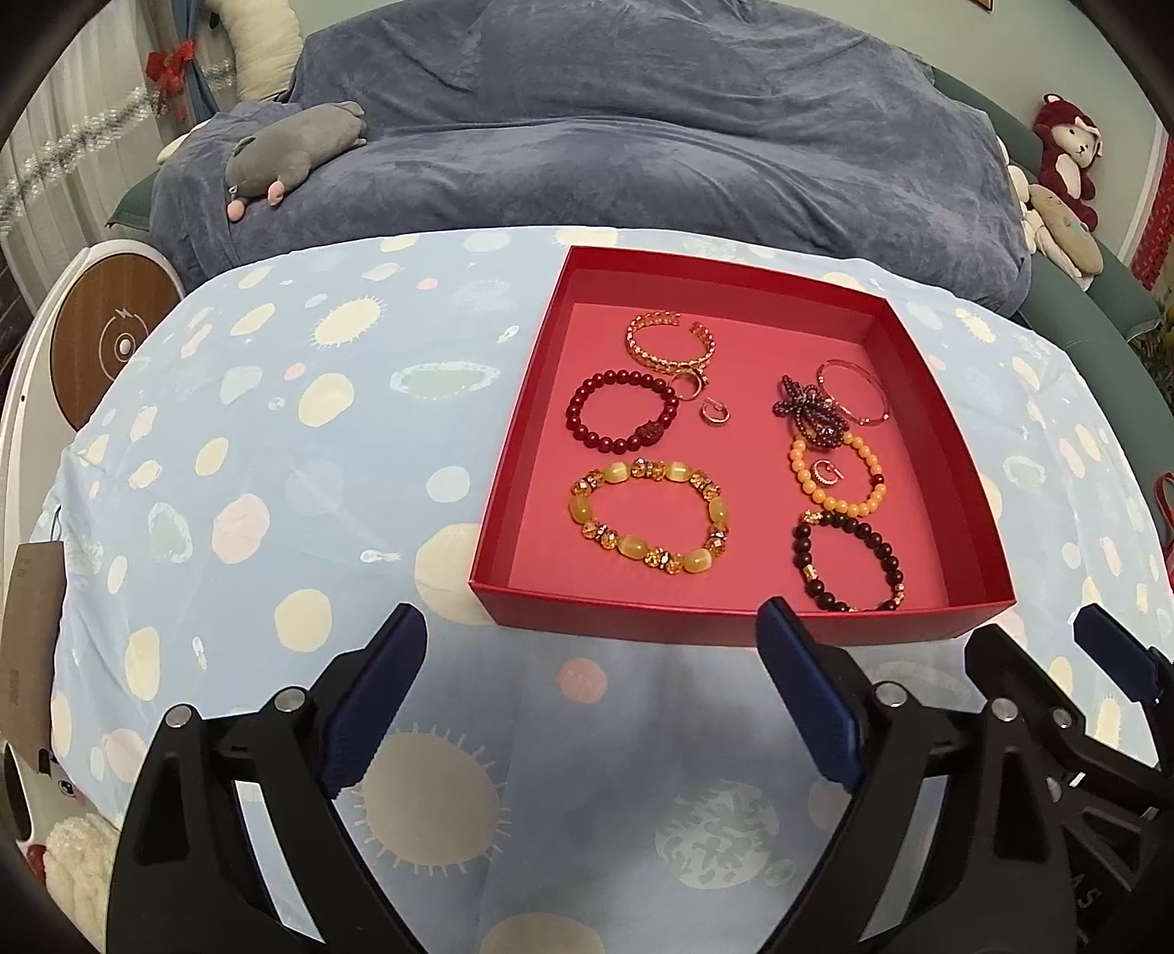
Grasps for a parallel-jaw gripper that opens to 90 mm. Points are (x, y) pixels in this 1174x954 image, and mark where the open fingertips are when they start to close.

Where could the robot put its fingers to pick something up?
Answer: [[608, 336], [728, 359]]

